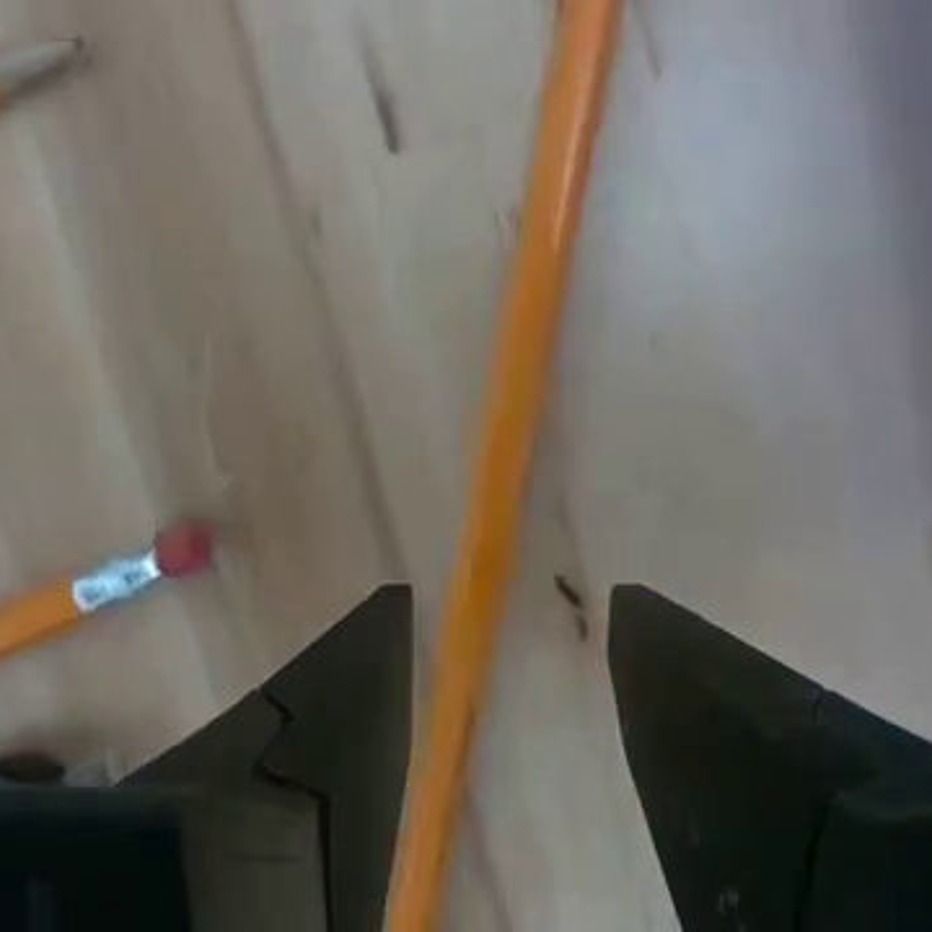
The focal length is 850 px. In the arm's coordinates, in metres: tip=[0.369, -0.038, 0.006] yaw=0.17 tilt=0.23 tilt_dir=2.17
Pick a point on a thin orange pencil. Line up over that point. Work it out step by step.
Thin orange pencil: pixel (498, 493)
Spot straight below the gripper: (517, 579)
Gap right in the image ~ -0.003 m
Gap up in the image ~ 0.014 m
Image right, in the arm's axes = (cos(yaw), sin(yaw)) = (cos(0.17), sin(0.17)) = (0.986, 0.169)
Image up, in the arm's axes = (-sin(yaw), cos(yaw)) = (-0.169, 0.986)
Move = gap right * image right + gap up * image up = -0.003 * (0.986, 0.169) + 0.014 * (-0.169, 0.986) = (-0.005, 0.013) m
New position = tip + move = (0.369, -0.038) + (-0.005, 0.013) = (0.364, -0.025) m
Length of the move = sqrt((-0.005)**2 + 0.013**2) = 0.014 m
Lined up already (within 0.02 m)? 0.014 < 0.02, so yes
